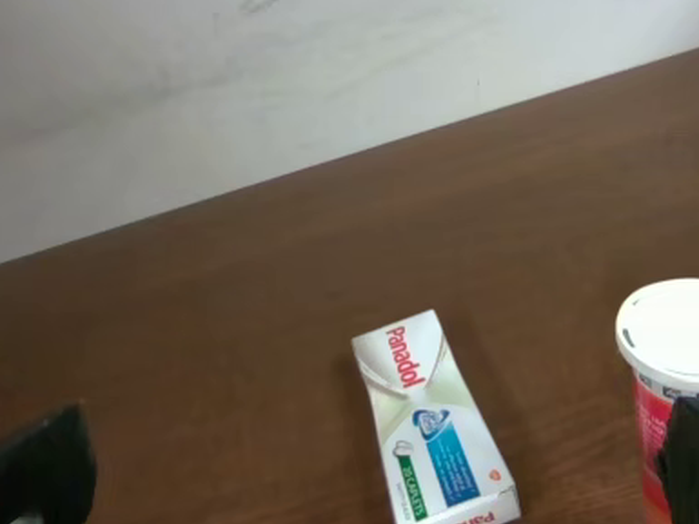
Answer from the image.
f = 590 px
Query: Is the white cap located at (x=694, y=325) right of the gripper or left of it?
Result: right
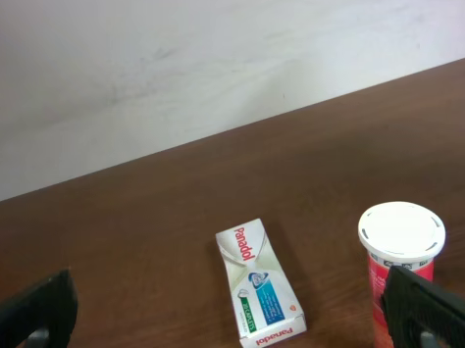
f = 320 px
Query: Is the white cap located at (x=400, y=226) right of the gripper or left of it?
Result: right
